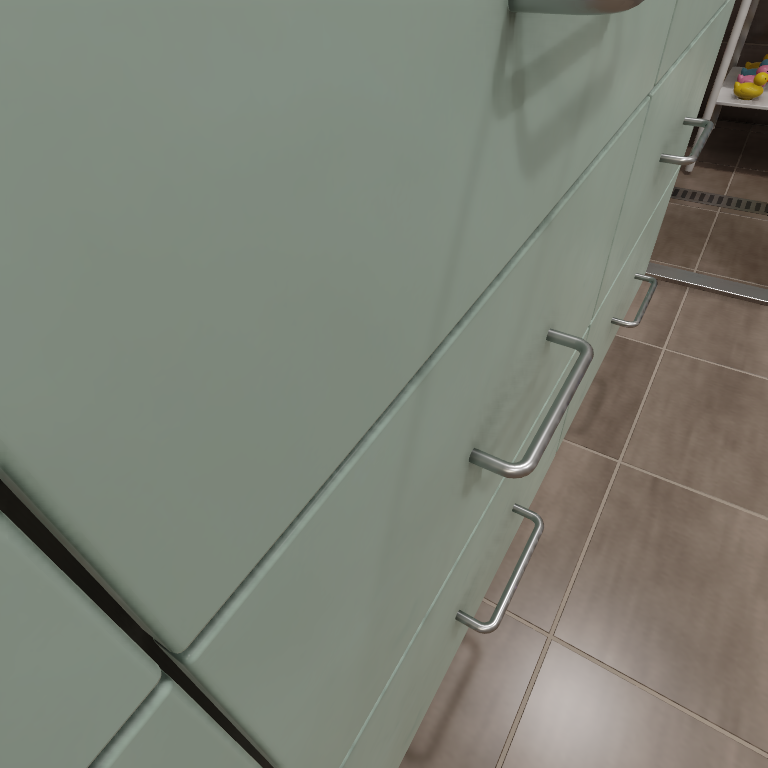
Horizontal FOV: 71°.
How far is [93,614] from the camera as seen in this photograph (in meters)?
0.110

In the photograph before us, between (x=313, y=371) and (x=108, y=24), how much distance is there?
9.1 cm

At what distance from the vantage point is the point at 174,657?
15.0 centimetres

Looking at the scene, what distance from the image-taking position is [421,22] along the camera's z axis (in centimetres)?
13.7

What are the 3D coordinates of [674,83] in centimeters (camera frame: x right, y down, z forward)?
(29.6, -30.6, 54.3)

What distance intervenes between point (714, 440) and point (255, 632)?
3.206 ft

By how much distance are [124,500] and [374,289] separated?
91 millimetres

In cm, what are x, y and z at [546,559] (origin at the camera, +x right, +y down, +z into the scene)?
(24.1, 26.1, 79.1)

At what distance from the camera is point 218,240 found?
104mm

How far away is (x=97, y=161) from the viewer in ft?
0.261

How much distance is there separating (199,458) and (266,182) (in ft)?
0.204

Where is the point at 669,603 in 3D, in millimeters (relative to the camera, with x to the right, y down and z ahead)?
(394, 303, 735)

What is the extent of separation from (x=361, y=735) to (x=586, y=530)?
1.882 ft

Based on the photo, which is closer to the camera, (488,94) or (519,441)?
(488,94)

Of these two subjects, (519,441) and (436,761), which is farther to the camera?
(436,761)

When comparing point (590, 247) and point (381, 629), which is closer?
point (381, 629)

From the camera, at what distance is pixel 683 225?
1.455m

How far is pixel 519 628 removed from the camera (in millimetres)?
723

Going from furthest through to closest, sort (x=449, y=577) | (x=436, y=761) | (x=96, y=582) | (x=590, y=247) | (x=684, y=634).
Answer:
(x=684, y=634) > (x=436, y=761) > (x=590, y=247) > (x=449, y=577) > (x=96, y=582)

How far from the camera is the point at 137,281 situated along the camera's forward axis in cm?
9.2

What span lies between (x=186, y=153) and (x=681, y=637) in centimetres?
83.4

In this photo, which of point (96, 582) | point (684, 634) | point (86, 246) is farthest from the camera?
point (684, 634)

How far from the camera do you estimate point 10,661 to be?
9.7 centimetres
